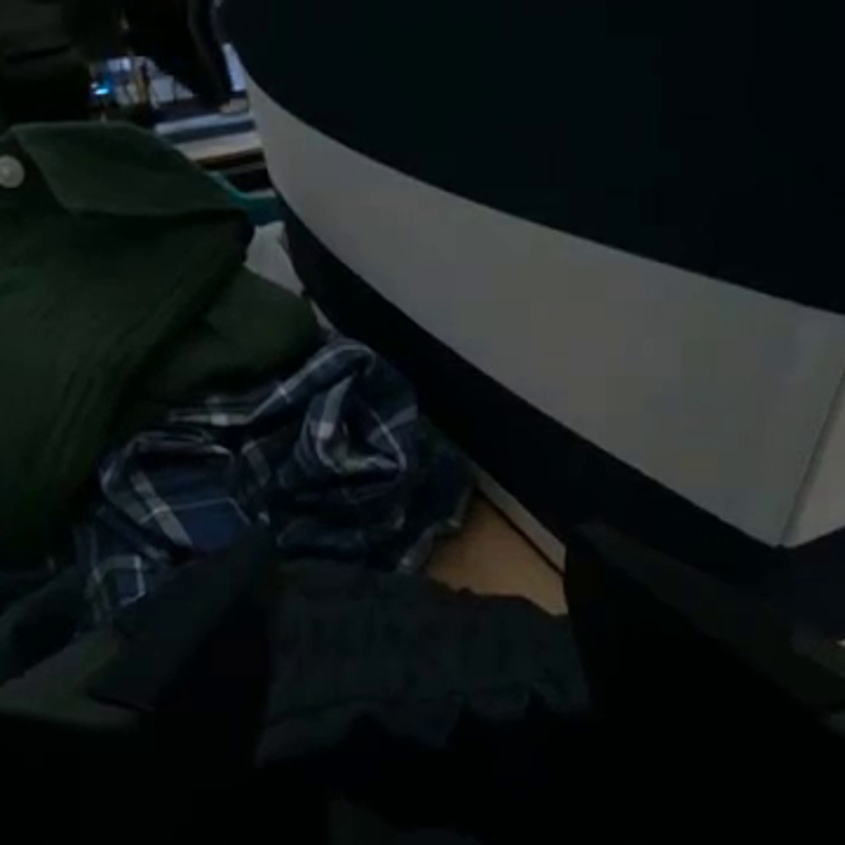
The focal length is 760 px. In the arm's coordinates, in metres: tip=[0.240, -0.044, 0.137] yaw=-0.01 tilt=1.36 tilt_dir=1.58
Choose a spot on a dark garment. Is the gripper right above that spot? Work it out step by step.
Dark garment: at (390, 670)
Spot straight below the gripper: (433, 837)
Error right in the picture ~ -0.006 m
Error up in the picture ~ 0.024 m
Picture right, in the arm's axes = (cos(yaw), sin(yaw)) = (cos(-0.01), sin(-0.01)) = (1.000, -0.010)
Picture up, in the arm's axes = (-sin(yaw), cos(yaw)) = (0.010, 1.000)
Move = error right * picture right + error up * picture up = -0.006 * (1.000, -0.010) + 0.024 * (0.010, 1.000) = (-0.006, 0.024) m
New position = tip + move = (0.240, -0.044) + (-0.006, 0.024) = (0.234, -0.020) m
Length of the move = sqrt((-0.006)**2 + 0.024**2) = 0.025 m
Lined up (within 0.02 m)? 0.025 >= 0.02, so no
